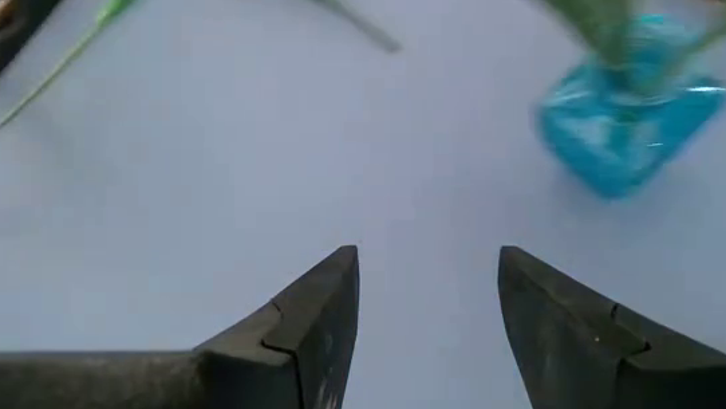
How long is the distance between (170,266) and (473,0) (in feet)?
1.167

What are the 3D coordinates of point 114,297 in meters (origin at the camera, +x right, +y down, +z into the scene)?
(-0.233, 0.087, 0.424)

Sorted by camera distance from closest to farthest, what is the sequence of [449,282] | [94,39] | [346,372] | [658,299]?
[346,372], [658,299], [449,282], [94,39]

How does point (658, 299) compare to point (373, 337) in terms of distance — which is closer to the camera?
point (658, 299)

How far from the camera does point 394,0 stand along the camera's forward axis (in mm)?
388

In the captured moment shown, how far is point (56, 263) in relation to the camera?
46.9 centimetres

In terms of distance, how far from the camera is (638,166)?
7.69 inches

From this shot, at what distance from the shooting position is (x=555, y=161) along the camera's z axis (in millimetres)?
294

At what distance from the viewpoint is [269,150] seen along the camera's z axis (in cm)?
39.8

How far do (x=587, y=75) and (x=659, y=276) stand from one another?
13.5cm

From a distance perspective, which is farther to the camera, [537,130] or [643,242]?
[537,130]

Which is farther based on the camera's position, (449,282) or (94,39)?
(94,39)

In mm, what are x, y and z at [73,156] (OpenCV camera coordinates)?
(-328, -55, 508)

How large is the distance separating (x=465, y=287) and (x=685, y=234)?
14.0cm

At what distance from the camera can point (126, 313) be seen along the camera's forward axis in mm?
412

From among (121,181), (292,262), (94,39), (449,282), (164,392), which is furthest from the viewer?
(94,39)

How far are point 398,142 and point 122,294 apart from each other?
0.296 meters

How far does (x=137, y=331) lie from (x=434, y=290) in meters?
0.275

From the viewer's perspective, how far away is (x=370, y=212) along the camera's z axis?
341 millimetres

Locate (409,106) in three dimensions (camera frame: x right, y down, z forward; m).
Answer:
(0.039, -0.080, 0.352)

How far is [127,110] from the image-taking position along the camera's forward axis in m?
0.493

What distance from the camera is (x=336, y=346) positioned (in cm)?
8.1

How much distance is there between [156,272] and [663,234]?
0.410 m
